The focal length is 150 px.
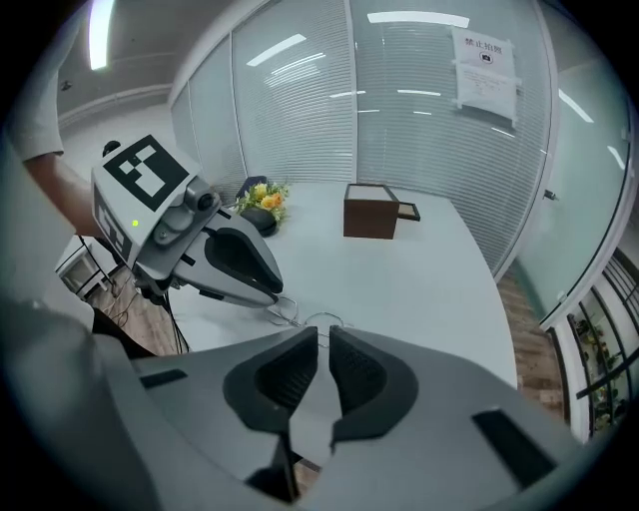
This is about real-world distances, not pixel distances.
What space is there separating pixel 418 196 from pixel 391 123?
0.422 metres

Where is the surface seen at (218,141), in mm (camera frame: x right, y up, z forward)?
(-1162, 1260, 1247)

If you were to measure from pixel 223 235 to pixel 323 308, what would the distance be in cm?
16.8

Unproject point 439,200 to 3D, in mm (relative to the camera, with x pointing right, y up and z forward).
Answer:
(590, 274, 628)

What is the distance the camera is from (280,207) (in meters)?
0.460

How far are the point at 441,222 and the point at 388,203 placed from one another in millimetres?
290

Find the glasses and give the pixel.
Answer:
[320, 322]

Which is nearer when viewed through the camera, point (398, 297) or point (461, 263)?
point (398, 297)

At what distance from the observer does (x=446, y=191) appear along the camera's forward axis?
659mm

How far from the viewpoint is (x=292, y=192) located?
2.613 ft

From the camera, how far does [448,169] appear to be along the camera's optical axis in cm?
59.5

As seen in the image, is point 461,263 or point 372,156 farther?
point 372,156

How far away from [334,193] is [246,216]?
460 mm

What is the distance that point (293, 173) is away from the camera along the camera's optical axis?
106.5 centimetres

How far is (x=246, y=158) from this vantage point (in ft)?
3.940

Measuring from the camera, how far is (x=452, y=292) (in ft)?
0.705

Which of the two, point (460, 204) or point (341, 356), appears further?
point (460, 204)

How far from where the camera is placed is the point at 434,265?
0.896 feet
